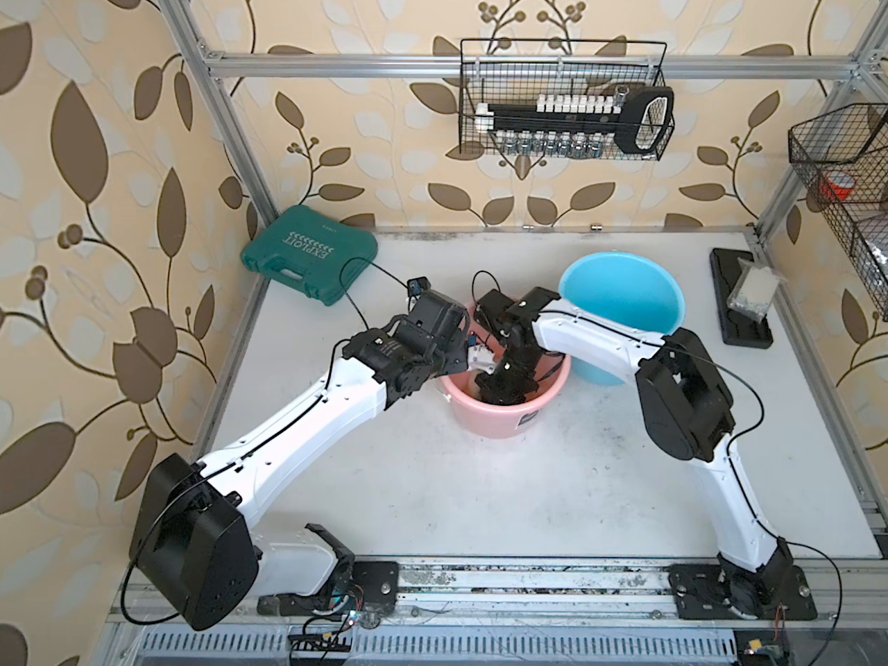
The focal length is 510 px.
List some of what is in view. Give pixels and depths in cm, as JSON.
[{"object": "black socket set holder", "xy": [639, 119], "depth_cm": 85.3}, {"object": "green plastic tool case", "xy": [316, 249], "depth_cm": 112.3}, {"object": "black tray with plastic bag", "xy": [746, 290], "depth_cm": 104.0}, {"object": "aluminium front rail", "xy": [436, 595], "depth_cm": 75.6}]
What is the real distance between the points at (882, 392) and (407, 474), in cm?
83.8
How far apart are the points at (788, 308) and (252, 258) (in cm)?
118.2
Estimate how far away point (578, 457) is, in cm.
88.8
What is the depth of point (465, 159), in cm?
111.3
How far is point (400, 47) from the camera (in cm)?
92.5
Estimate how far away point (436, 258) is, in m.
1.208
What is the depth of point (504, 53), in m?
0.930
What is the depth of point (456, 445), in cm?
89.0
